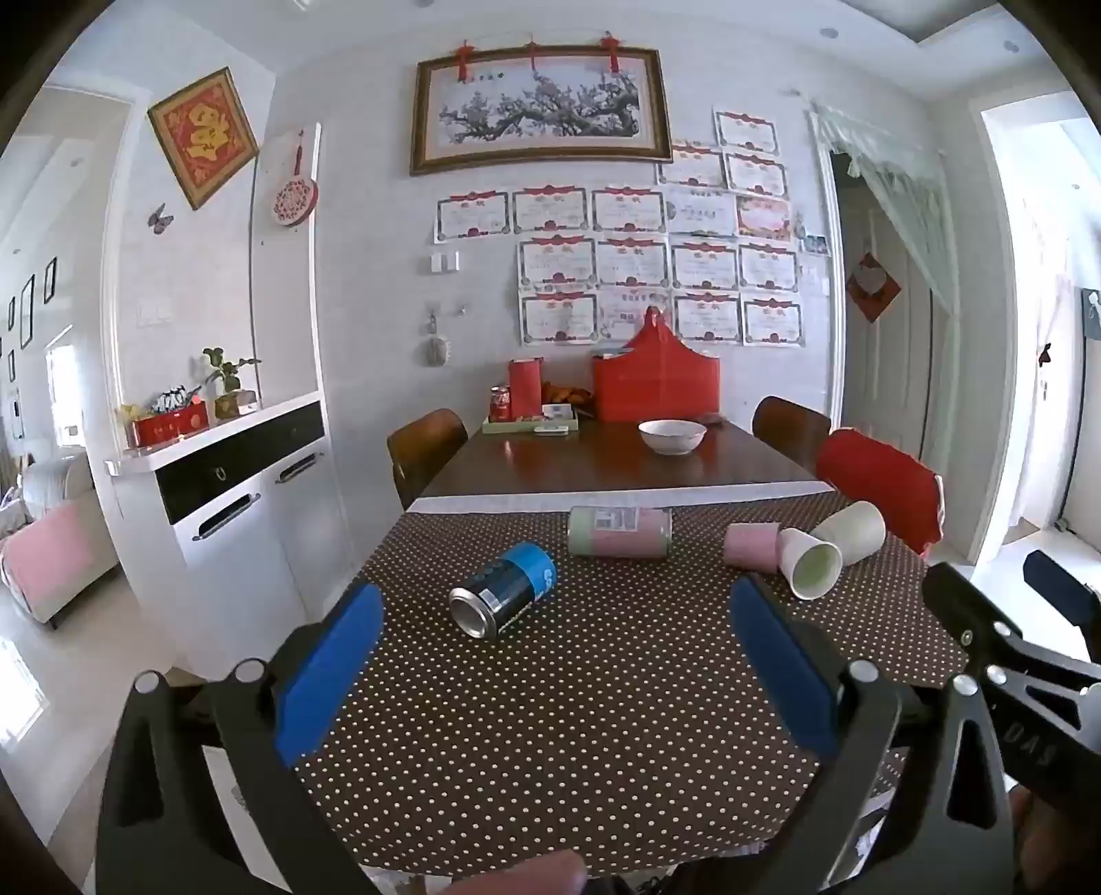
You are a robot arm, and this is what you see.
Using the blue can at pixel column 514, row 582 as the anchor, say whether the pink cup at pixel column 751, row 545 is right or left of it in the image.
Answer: Right
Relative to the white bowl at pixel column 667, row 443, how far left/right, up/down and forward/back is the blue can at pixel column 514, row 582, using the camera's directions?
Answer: Left by 31.4 centimetres, down by 17.1 centimetres, back by 56.4 centimetres
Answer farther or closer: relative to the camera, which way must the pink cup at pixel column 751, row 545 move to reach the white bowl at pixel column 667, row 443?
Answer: Farther
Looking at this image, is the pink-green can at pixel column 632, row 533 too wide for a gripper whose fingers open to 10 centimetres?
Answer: No
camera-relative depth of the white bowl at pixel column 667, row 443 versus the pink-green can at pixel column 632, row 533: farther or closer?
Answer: Farther
